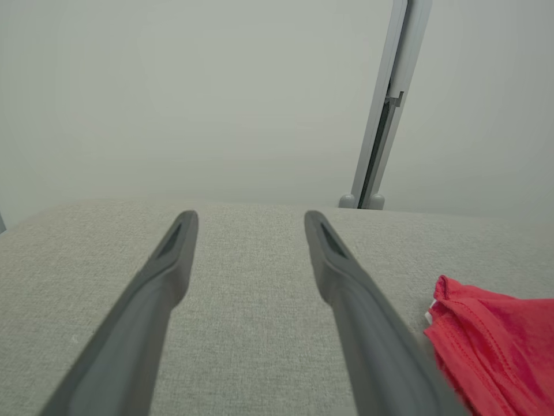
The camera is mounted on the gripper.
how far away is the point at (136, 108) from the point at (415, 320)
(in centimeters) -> About 71.7 centimetres.
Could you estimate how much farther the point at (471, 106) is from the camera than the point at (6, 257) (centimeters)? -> Roughly 42.2 centimetres.
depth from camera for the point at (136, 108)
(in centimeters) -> Approximately 66.6 centimetres.
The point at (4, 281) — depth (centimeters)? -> Roughly 23.9 centimetres.
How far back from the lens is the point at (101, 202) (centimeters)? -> Depth: 40.8 centimetres.
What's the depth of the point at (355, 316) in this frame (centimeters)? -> The point at (355, 316) sits about 6.7 centimetres away.
